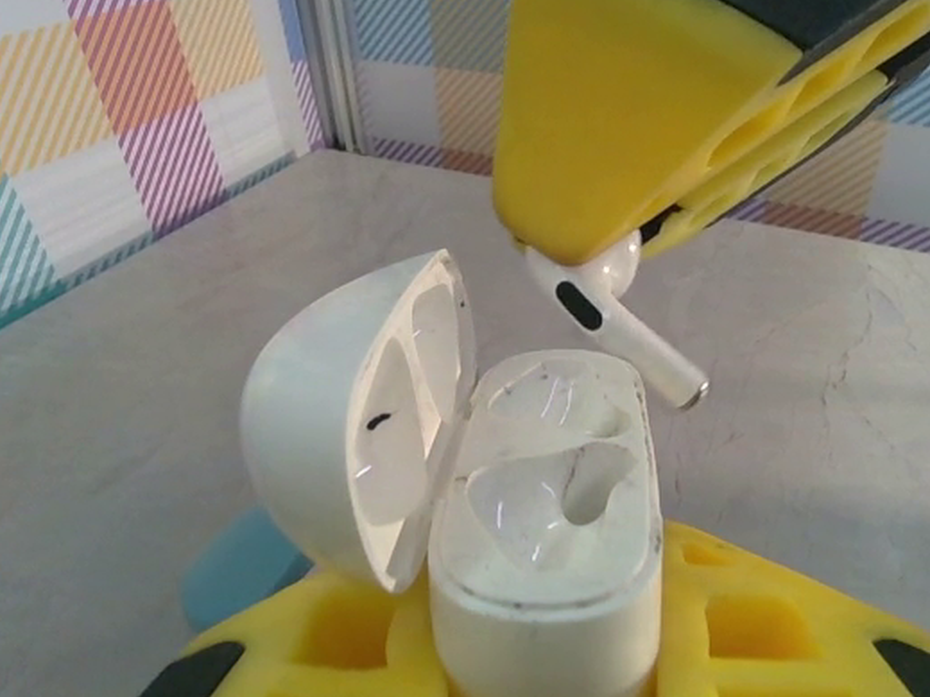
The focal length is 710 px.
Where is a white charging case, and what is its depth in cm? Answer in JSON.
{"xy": [545, 588], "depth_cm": 5.3}
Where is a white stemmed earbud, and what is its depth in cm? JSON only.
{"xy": [615, 319], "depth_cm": 9.1}
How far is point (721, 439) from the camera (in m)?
0.386
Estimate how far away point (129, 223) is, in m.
0.587
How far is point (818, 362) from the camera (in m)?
0.439
